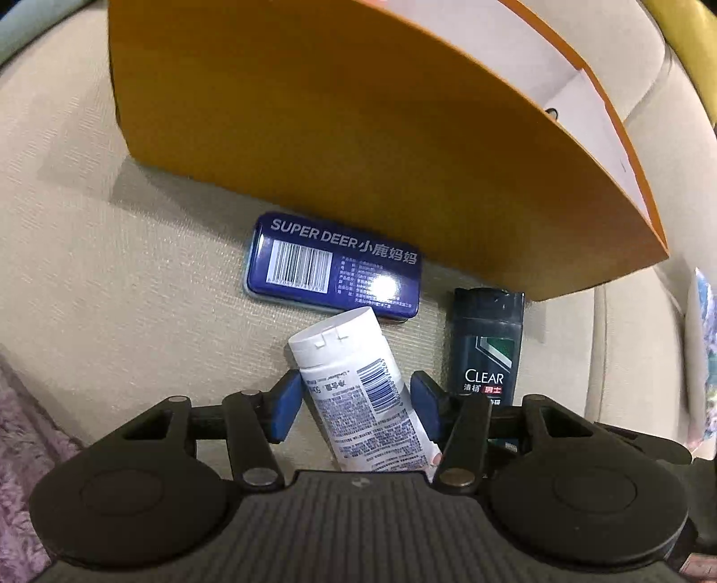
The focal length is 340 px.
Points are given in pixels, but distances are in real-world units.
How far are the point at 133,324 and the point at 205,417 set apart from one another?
0.07 metres

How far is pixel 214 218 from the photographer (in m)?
0.15

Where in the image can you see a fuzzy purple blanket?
[17,430]

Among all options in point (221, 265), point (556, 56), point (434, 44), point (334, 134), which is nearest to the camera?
point (434, 44)

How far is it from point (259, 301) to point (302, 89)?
0.10m

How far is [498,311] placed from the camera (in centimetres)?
18.1

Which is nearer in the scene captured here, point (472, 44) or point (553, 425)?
point (553, 425)

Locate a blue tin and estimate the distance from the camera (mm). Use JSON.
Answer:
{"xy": [334, 268], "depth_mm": 159}

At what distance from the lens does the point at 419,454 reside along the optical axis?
13.4 cm

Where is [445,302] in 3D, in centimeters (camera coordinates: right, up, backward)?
(4.7, -0.5, -20.0)

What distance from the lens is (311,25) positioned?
6.2 centimetres

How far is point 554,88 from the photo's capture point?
21.5cm

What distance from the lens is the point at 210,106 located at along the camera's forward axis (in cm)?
9.5

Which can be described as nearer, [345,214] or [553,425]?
[553,425]

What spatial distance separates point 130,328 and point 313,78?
122 millimetres

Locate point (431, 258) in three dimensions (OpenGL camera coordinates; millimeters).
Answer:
(38, 21, -196)

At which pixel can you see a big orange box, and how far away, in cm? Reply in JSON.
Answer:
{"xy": [340, 134], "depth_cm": 10.6}

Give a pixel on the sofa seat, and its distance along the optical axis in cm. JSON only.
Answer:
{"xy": [112, 250], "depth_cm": 11.8}

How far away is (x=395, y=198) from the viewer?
141mm

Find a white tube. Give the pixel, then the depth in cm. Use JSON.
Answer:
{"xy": [358, 395], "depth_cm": 13.0}

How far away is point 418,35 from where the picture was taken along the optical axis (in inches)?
2.45

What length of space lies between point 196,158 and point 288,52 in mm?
78
